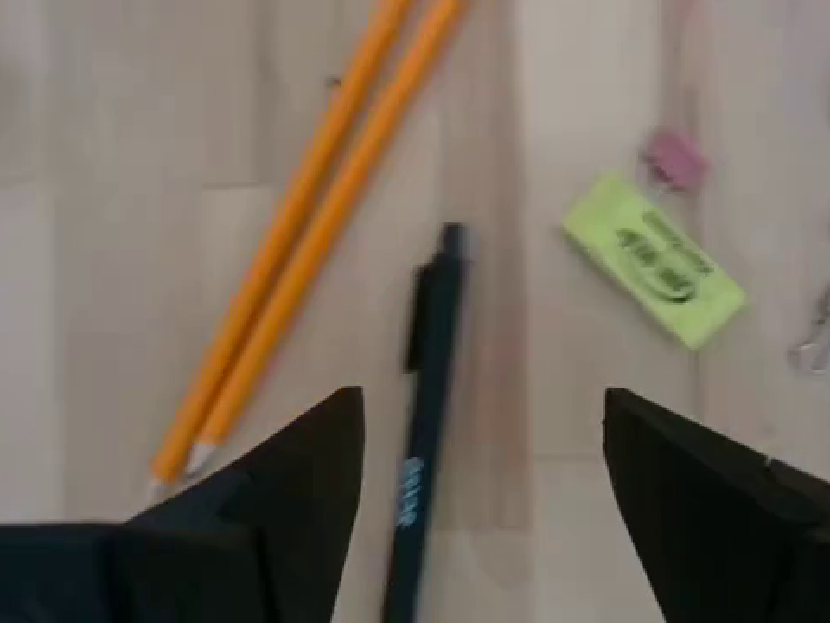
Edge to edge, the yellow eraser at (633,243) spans 2.1 cm.
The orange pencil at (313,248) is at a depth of 15.8 cm.
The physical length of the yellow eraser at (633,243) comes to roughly 5.0 cm.
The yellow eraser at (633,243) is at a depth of 15.2 cm.
